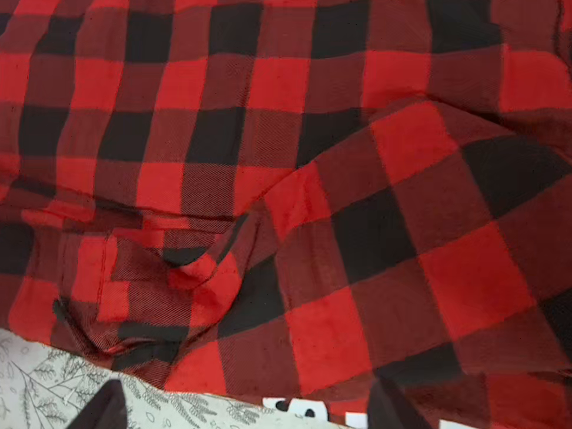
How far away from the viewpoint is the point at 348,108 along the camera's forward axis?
0.877 feet

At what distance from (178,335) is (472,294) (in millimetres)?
161

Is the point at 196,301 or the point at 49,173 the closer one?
the point at 196,301

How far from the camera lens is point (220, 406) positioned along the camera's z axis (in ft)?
0.840

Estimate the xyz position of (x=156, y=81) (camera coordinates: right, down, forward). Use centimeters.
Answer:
(-10.4, -9.9, 29.8)

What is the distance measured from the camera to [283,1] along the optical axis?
289 millimetres

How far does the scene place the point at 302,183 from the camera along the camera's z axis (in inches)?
9.97

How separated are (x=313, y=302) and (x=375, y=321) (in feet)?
0.109

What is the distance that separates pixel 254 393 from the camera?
0.223 meters

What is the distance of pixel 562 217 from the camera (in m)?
0.186

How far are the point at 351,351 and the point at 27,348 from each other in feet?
0.781

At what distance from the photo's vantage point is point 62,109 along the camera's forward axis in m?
0.306

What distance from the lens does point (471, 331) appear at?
0.631ft

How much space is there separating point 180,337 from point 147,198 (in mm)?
95

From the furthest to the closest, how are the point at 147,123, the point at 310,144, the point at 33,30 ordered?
the point at 33,30 > the point at 147,123 > the point at 310,144

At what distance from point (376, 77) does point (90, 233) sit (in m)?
0.216

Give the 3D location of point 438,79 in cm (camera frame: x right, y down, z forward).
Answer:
(9.7, -8.3, 26.0)

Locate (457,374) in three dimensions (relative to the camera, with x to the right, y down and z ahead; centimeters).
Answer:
(7.6, 6.6, 19.3)

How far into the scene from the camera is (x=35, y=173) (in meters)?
0.301

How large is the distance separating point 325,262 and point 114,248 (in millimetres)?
134

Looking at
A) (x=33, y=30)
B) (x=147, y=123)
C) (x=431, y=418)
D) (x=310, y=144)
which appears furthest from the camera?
(x=33, y=30)

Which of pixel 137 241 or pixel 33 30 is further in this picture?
pixel 33 30

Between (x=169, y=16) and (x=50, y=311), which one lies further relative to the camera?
(x=169, y=16)
